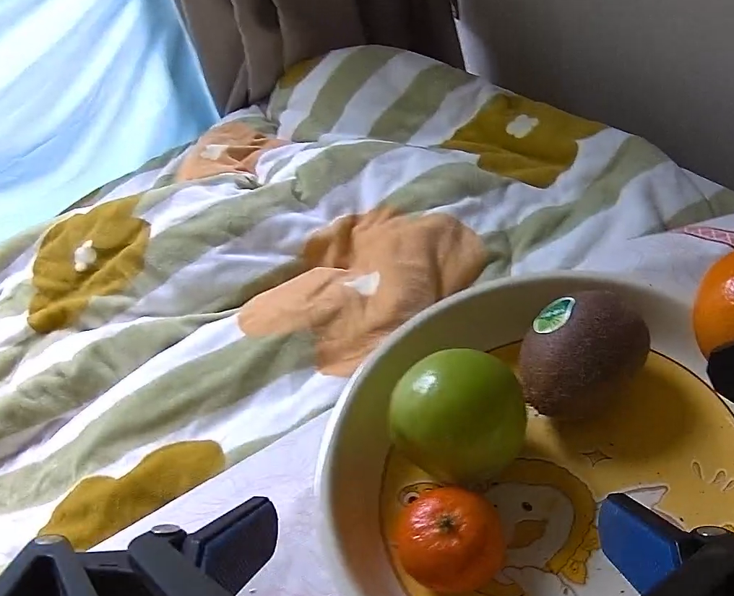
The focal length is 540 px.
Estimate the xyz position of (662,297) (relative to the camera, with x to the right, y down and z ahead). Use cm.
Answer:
(13.7, -0.4, 22.5)

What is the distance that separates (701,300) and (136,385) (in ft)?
1.860

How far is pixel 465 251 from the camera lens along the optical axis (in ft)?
1.986

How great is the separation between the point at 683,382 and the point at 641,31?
0.833 metres

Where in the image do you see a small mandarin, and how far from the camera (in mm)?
(448, 538), 166 mm

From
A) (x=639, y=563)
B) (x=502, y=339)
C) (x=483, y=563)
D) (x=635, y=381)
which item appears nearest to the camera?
(x=639, y=563)

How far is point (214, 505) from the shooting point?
0.249 m

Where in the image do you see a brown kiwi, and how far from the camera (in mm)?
[590, 363], 200 mm

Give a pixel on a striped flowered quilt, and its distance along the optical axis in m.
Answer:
(193,282), 0.675 m

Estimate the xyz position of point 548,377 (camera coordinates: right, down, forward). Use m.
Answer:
(0.073, 0.031, 0.206)

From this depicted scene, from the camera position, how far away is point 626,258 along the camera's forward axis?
0.999 ft

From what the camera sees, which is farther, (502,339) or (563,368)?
(502,339)

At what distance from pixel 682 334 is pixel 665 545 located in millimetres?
162

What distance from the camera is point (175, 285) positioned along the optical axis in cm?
67.9

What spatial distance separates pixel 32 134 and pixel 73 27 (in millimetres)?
274

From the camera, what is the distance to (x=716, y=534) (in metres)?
0.082

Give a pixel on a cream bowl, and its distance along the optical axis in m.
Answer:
[344, 457], 0.206 m

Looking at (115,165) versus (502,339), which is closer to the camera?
(502,339)

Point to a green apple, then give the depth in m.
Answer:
[456,414], 0.189 m

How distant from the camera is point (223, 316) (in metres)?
0.643

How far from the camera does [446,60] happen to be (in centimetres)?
127.2

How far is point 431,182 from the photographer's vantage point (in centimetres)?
68.8
